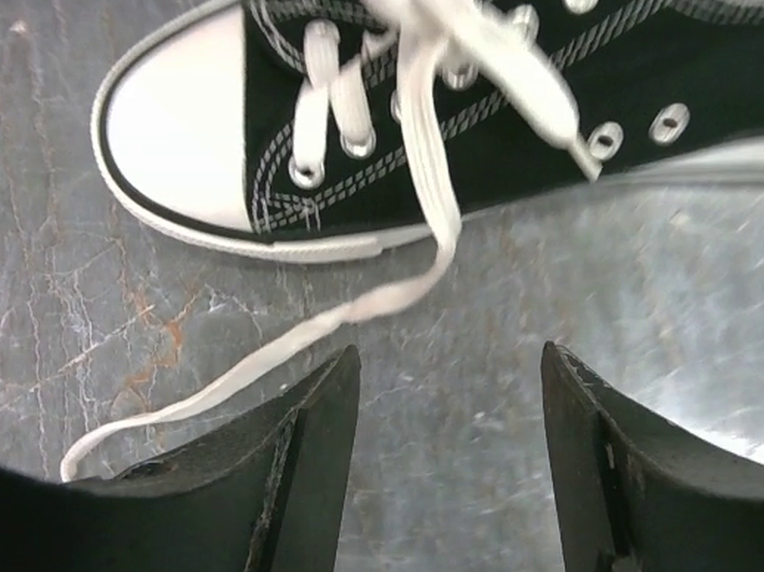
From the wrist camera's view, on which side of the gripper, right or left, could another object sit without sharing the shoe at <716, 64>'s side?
left
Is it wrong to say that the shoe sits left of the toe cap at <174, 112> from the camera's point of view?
yes
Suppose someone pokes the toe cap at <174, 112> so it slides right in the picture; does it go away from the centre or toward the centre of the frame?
toward the centre
